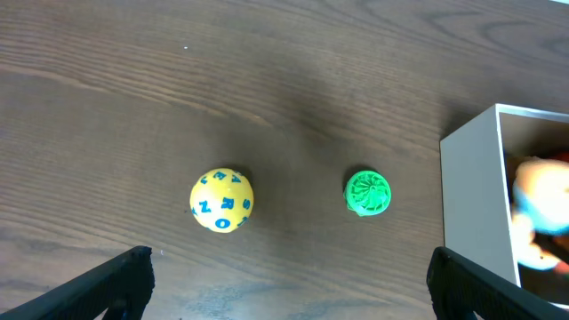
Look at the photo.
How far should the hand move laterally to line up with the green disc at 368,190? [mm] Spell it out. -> Right: ninety-two millimetres.
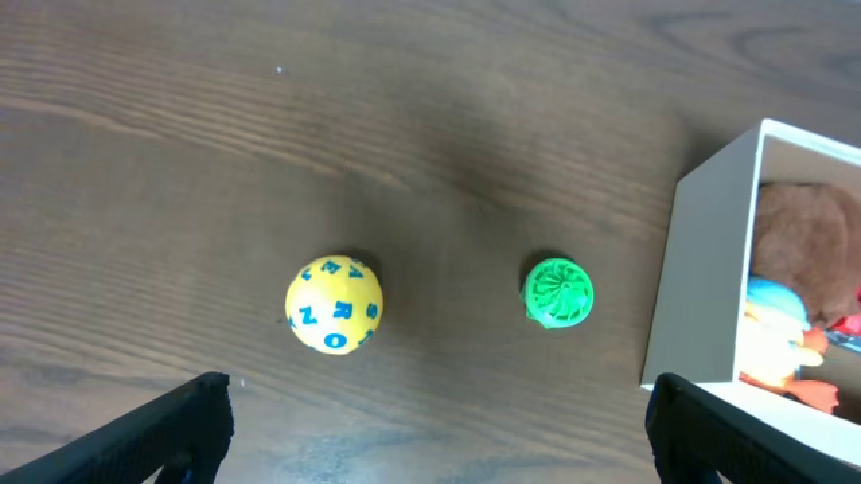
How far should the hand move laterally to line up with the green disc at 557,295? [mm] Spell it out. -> Right: ninety-one millimetres.
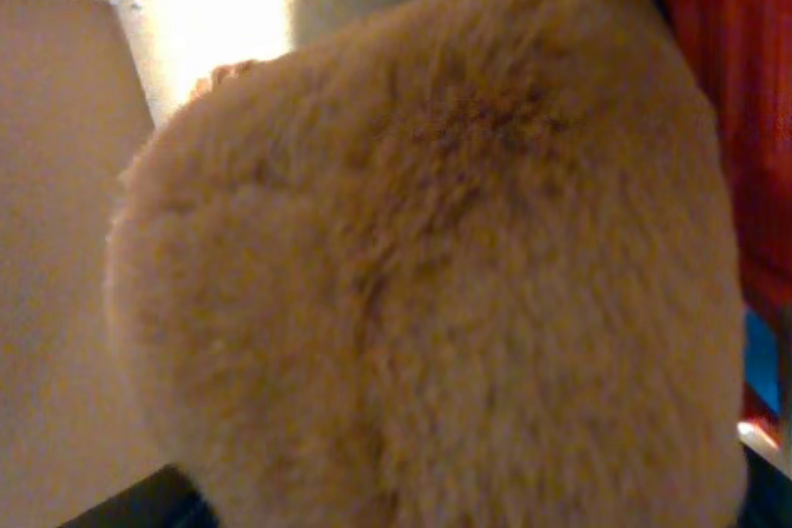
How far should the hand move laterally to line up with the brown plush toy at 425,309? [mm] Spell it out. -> Left: five millimetres.
